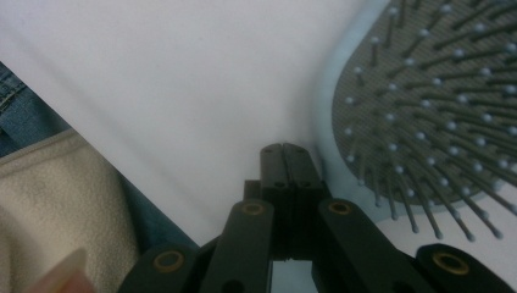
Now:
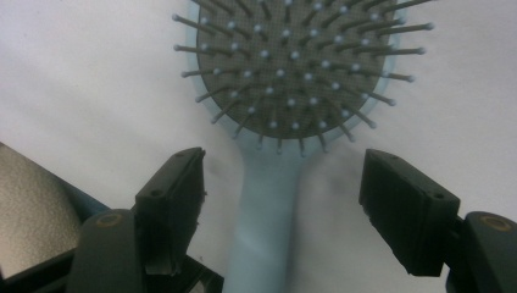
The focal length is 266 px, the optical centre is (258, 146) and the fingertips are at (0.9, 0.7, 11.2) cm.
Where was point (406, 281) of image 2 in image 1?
out of view
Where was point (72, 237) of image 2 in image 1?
[126, 246]
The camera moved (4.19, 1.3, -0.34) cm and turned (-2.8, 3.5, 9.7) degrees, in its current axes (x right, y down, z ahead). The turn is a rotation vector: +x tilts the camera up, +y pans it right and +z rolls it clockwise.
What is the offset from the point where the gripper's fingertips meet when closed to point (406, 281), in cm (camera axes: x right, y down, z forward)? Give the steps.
Same point in image 1: out of view, so can't triangulate
Depth ~ 13.9 cm
Right of the camera ~ 7.9 cm
Down from the camera ~ 7.1 cm
Offset = (right, down, depth) - fingertips = (7.9, 7.1, 13.9) - (0.9, 0.7, 11.2) = (7.0, 6.4, 2.7) cm
Between the fingers? no
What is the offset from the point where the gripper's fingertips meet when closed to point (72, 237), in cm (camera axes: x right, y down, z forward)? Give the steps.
Same point in image 1: (126, 246)
Lens distortion: small
Corrected for the turn = (126, 246) rotated by (2.8, -3.5, -9.7) degrees = (126, 257)
Shift in x = 126 - 72 = 54 px
Pixels from centre = 126 - 258 = -132 px
Depth = (focal length * move right - pixels from centre * move ahead) / shift = (266 * 4.19 - (-132) * (-0.34)) / 54 = (1114.54 - 44.88) / 54 = 1069.66 / 54 = 19.8 cm
Right of the camera ~ -14.0 cm
Down from the camera ~ 6.9 cm
Offset = (right, down, depth) - fingertips = (-14.0, 6.9, 19.8) - (0.9, 0.7, 11.2) = (-14.9, 6.2, 8.6) cm
Between the fingers? no
